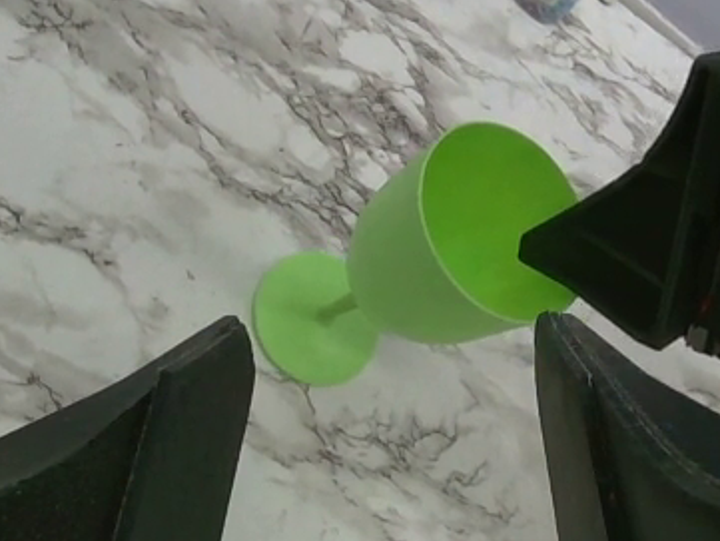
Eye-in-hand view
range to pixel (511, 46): 612 mm
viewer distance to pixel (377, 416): 433 mm
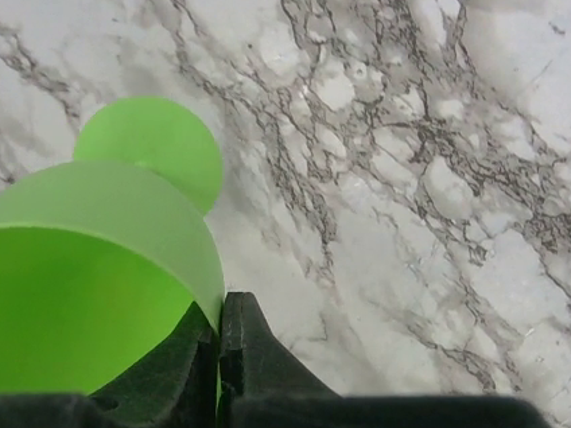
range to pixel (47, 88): 353 mm
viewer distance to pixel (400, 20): 326 mm
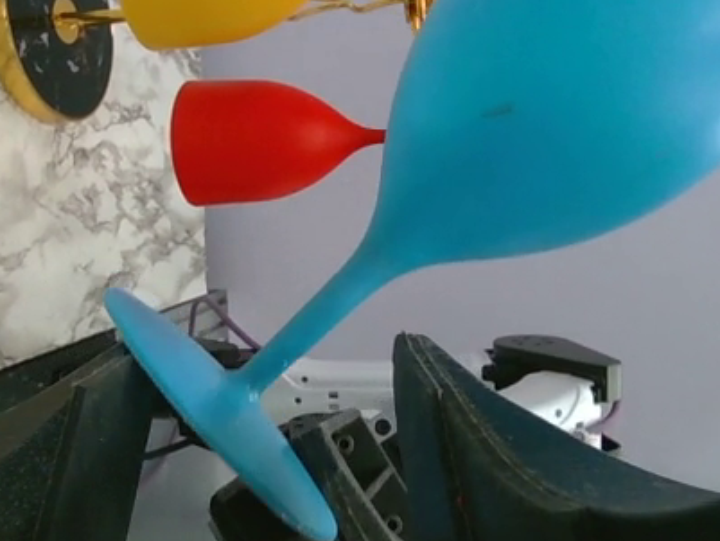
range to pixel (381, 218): 164 mm
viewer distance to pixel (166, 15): 368 mm
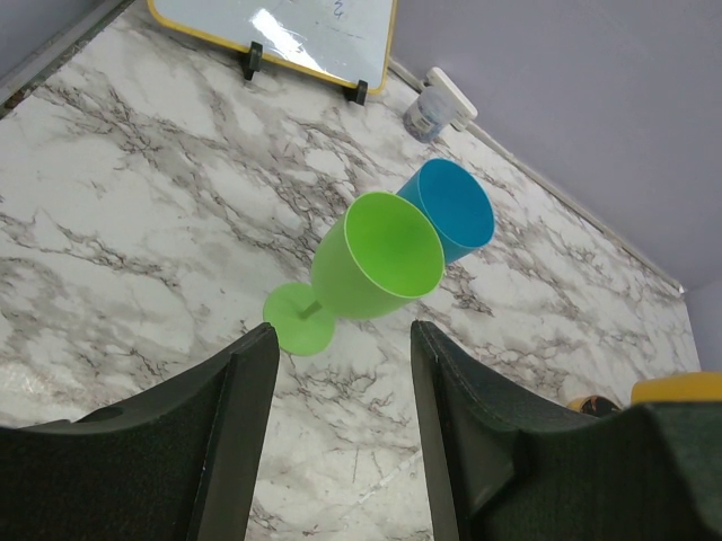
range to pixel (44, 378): 306 mm
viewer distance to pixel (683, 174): 769 mm
